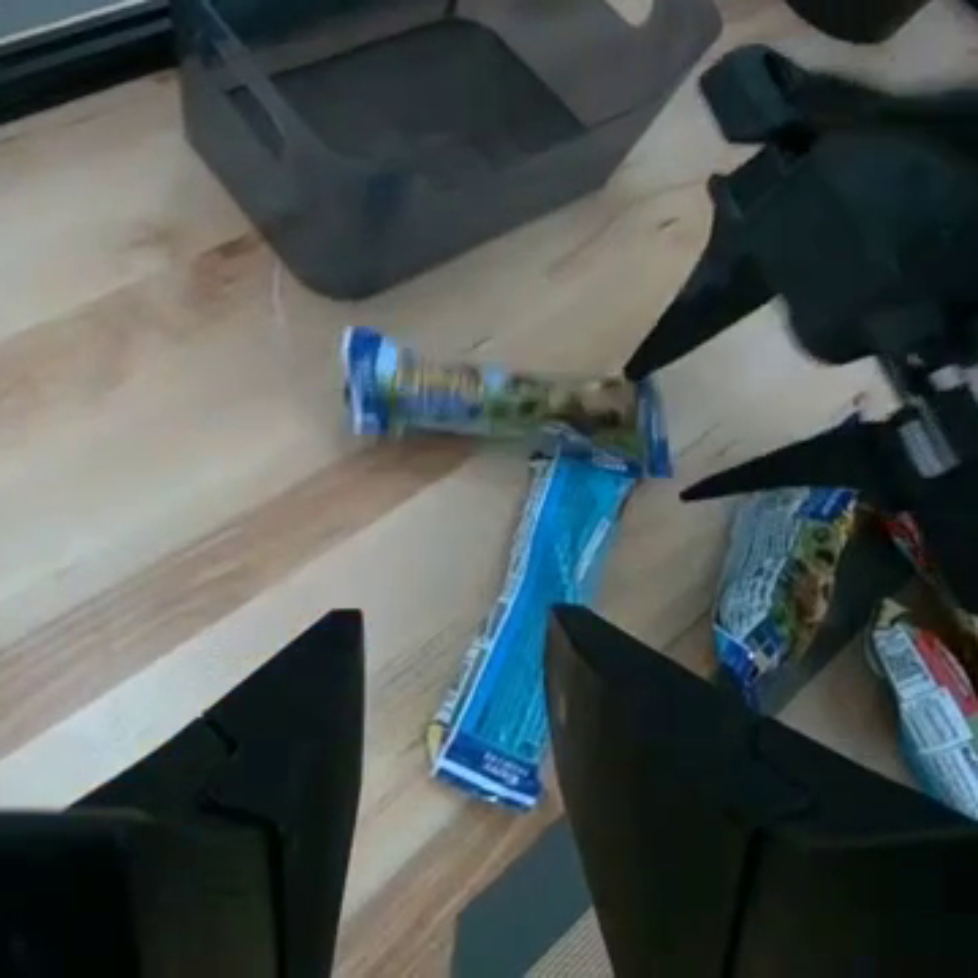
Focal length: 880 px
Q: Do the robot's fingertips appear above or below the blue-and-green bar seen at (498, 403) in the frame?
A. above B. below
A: B
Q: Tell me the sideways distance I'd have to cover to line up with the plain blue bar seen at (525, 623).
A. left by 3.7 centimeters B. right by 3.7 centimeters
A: B
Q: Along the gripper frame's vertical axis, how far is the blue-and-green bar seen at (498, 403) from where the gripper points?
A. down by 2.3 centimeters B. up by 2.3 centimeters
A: A
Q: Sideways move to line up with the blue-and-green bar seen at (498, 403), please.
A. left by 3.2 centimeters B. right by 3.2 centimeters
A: B
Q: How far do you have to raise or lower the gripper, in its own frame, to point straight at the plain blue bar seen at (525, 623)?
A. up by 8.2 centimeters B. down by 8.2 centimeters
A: B
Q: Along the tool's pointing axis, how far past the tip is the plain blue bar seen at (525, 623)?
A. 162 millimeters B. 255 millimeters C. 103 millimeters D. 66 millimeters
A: A
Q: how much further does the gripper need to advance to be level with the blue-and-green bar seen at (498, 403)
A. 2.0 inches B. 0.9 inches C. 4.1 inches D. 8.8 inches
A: D
